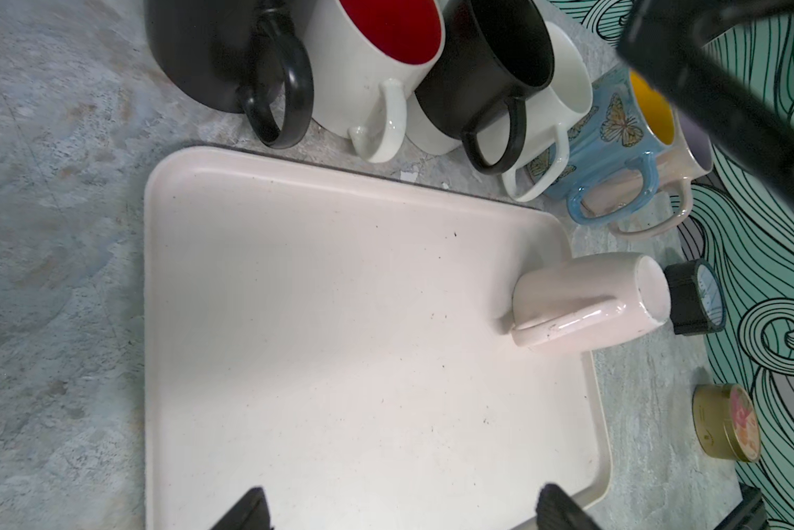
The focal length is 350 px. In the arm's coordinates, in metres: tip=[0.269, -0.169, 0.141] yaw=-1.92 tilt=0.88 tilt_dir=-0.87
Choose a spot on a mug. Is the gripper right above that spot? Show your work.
Mug: at (589, 304)
Where the gripper would land: (279, 452)
Error right in the picture ≈ 0.207 m
Error up in the picture ≈ 0.092 m
Picture right, in the arm's axes = (cos(yaw), sin(yaw)) = (cos(-1.92), sin(-1.92)) = (-0.342, -0.940)
Picture up, in the arm's axes = (-sin(yaw), cos(yaw)) = (0.940, -0.342)
Move = error right * picture right + error up * picture up = 0.207 * (-0.342, -0.940) + 0.092 * (0.940, -0.342) = (0.016, -0.226) m
New position = tip + move = (0.269, -0.169) + (0.016, -0.226) = (0.285, -0.395) m
Length of the move = sqrt(0.016^2 + (-0.226)^2) = 0.227 m
Lined up (within 0.02 m)? 0.227 >= 0.02, so no
